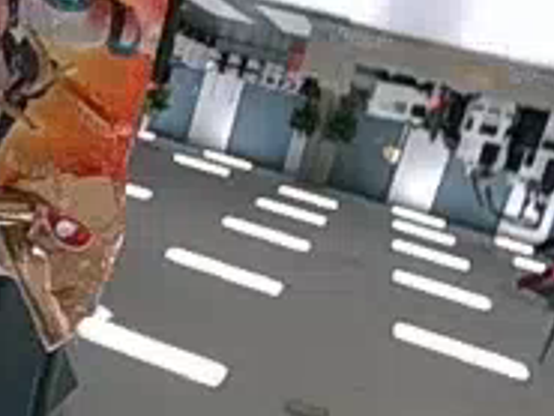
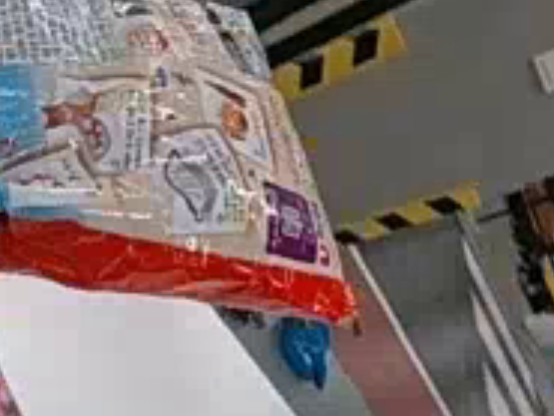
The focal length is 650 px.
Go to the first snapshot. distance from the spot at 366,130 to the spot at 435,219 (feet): 7
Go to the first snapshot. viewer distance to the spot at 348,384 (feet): 16
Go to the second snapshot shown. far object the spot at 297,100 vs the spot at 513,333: spot at 513,333
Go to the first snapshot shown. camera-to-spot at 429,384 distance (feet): 17
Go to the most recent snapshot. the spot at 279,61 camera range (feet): 4
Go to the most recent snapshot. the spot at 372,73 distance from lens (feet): 7
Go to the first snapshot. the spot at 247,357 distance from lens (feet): 15
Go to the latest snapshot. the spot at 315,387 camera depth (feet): 8
